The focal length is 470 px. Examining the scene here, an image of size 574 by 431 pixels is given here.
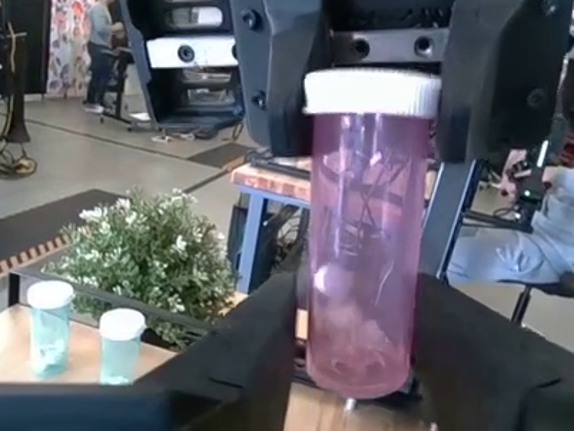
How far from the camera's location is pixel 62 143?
4637 millimetres

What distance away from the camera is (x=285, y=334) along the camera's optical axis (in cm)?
8.1

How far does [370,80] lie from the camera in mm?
88

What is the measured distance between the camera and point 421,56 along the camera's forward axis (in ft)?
0.362

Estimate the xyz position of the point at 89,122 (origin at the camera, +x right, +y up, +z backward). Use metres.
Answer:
(-2.299, 1.091, -5.580)

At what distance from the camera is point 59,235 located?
2.845m

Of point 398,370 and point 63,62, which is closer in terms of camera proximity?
point 398,370

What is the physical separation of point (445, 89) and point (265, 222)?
167.5 centimetres

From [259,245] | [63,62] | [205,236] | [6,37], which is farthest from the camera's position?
[63,62]

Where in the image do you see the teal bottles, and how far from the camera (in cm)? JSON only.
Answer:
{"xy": [50, 331], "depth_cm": 32.7}

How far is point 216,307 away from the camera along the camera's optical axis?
1.667ft

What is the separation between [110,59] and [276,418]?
20.135 ft

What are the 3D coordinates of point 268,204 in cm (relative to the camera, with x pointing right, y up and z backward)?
(-6.4, 4.2, -169.2)

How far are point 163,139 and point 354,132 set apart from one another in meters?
5.523

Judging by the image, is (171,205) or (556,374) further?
(171,205)

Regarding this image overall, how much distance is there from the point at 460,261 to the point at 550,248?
35.5 centimetres

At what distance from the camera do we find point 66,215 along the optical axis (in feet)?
10.295

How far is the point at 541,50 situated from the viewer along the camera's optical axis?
0.367ft
